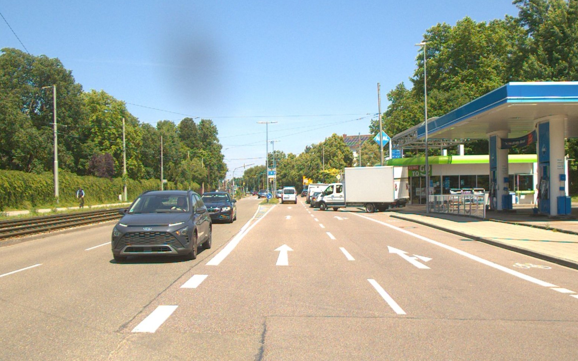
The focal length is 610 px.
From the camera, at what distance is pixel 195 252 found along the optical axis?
43.7 ft

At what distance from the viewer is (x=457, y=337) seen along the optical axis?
6.43 metres

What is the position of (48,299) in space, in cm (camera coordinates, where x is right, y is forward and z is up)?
(-338, 868, -160)

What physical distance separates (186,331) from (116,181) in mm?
73614

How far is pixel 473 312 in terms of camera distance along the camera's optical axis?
7.83 metres

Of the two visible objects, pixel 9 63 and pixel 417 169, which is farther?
pixel 9 63

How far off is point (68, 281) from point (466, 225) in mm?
18159

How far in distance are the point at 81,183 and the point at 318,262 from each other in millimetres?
54960

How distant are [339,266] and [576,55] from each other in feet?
172

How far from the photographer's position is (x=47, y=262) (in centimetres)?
1362

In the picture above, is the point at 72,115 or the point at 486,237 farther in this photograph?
the point at 72,115

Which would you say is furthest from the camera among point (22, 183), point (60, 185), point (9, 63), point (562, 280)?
point (9, 63)

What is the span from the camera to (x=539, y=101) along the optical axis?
81.4ft

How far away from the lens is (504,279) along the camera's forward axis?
10.8 metres

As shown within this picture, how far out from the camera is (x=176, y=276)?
10608mm

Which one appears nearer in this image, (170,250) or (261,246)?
(170,250)

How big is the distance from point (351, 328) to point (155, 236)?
6940 mm

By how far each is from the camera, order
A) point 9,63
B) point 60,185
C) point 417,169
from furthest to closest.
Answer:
point 9,63, point 60,185, point 417,169

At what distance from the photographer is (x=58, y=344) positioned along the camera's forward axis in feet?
19.9

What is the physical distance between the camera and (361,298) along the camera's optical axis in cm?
868

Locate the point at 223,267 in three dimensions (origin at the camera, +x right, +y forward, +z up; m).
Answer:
(-1.28, 11.88, -1.62)

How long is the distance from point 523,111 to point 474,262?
16208mm

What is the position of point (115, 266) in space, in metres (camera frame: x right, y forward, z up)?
(-3.52, 12.44, -1.66)
